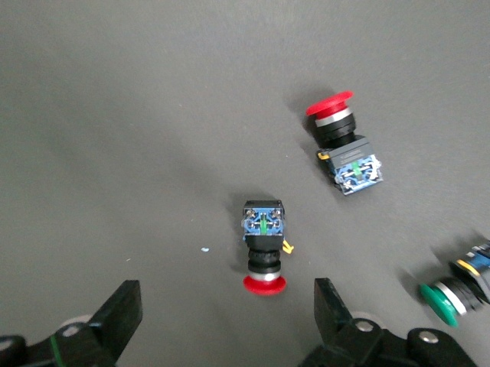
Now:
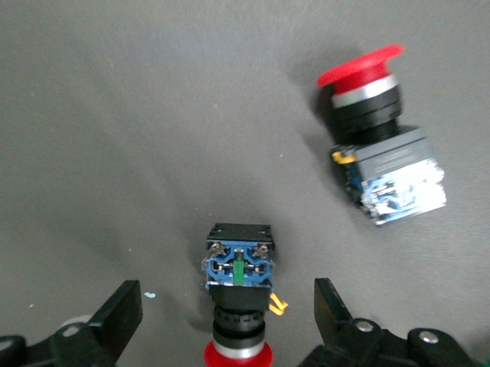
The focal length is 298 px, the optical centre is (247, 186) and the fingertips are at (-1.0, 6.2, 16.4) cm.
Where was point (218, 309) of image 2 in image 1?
[251, 251]
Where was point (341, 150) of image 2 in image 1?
[321, 151]
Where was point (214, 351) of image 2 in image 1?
[249, 278]
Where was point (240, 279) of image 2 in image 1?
[264, 231]
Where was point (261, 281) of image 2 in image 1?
[277, 232]
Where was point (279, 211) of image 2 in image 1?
[286, 190]
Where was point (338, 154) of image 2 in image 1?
[320, 154]
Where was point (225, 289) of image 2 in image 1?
[255, 238]
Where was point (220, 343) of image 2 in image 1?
[253, 271]
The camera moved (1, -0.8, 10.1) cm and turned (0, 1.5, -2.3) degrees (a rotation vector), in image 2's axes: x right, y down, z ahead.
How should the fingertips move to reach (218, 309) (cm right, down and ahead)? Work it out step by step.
Match in image 1: (251, 251)
Lens distortion: small
Corrected for the turn = (251, 251) rotated by (0, -1.5, 2.3) degrees = (241, 251)
Parallax in y = 251 − 309 = -58 px
Pixels from centre = 251 − 186 = 65 px
Depth = (focal length × move down − pixels from centre × move ahead) ÷ parallax = (298 × (-0.8) − 65 × 10.1) ÷ (-58) = (-238.4 − 656.5) ÷ (-58) = -894.9 ÷ (-58) = 15.4 cm
Right of the camera = (x − centre x) × depth ÷ focal length = (218 − 247) × 15.4 ÷ 298 = -1.5 cm
Down from the camera = (y − centre y) × depth ÷ focal length = (309 − 186) × 15.4 ÷ 298 = 6.4 cm
Offset = (right, down, depth) − fingertips = (-1.5, 6.4, 15.4) − (-1.0, 6.2, 16.4) = (-0.5, 0.2, -1.0) cm
Between the fingers? yes
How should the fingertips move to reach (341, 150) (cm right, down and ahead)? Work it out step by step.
Match in image 1: (321, 151)
Lens distortion: small
Corrected for the turn = (321, 151) rotated by (0, -1.5, 2.3) degrees = (314, 154)
Parallax in x = 314 − 341 = -27 px
Pixels from centre = 314 − 247 = 67 px
Depth = (focal length × move right − pixels from centre × move ahead) ÷ parallax = (298 × 1 − 67 × 10.1) ÷ (-27) = (298 − 676.7) ÷ (-27) = -378.7 ÷ (-27) = 14.0 cm
Right of the camera = (x − centre x) × depth ÷ focal length = (341 − 247) × 14.0 ÷ 298 = 4.4 cm
Down from the camera = (y − centre y) × depth ÷ focal length = (150 − 186) × 14.0 ÷ 298 = -1.7 cm
Offset = (right, down, depth) − fingertips = (4.4, -1.7, 14.0) − (-1.0, 6.2, 16.4) = (5.4, -7.9, -2.4) cm
Between the fingers? no
